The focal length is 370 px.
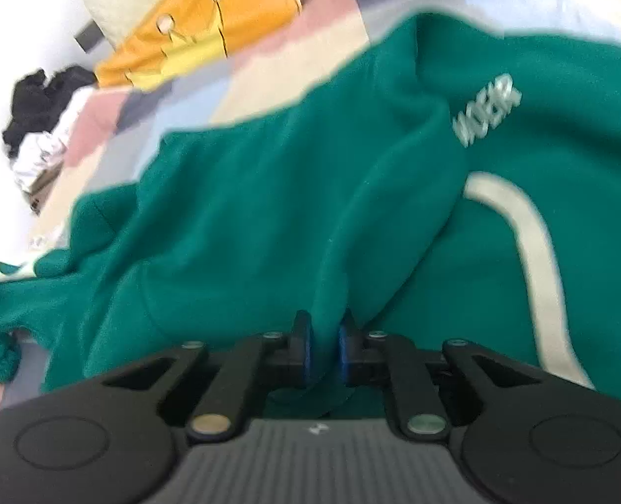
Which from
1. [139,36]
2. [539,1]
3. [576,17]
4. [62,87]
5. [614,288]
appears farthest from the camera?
[62,87]

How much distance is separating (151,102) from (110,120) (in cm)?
14.7

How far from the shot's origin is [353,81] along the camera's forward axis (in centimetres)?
23.3

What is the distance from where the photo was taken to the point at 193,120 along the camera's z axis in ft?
1.734

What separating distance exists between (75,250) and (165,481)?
16.13 inches

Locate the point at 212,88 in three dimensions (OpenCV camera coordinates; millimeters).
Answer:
(-173, -282, 577)

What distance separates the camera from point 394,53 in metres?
0.222

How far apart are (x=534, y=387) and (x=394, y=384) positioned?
30 millimetres

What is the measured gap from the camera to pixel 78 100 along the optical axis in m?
0.969

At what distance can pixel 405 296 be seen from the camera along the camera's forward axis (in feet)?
0.539

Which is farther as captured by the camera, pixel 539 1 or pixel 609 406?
pixel 539 1

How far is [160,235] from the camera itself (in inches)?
9.98

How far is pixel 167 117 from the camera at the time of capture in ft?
1.941

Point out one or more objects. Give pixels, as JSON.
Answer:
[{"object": "white drawstring", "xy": [536, 241]}]

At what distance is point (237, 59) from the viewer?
60.7 centimetres

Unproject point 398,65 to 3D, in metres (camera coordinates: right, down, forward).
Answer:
(0.058, -0.125, 0.218)

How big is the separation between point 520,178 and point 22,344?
597mm

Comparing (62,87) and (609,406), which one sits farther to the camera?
(62,87)
